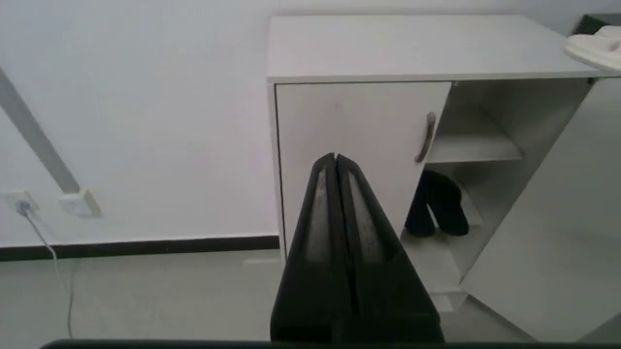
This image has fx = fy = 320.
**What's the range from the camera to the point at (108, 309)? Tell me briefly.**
About 106.8cm from the camera.

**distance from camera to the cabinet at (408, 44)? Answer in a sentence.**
The depth is 54.7cm.

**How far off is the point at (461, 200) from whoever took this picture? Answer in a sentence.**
It's about 92.5cm away.

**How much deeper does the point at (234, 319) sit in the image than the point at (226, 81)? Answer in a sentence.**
The point at (234, 319) is farther by 27.7cm.

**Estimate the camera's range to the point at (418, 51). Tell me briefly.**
About 52.2cm from the camera.

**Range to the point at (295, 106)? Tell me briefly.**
Roughly 47.2cm.

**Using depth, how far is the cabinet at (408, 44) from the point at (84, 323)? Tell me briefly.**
Just about 125.5cm.

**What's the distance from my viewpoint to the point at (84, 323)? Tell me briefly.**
About 103.9cm from the camera.

